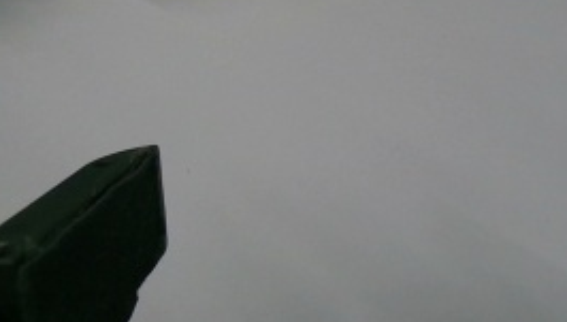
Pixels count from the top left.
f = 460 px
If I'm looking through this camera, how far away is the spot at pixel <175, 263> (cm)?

20.0 centimeters.

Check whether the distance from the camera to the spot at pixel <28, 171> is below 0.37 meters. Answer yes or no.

Yes.

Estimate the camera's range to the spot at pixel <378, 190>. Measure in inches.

8.3 inches.

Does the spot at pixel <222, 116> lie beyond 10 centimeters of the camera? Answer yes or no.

Yes.

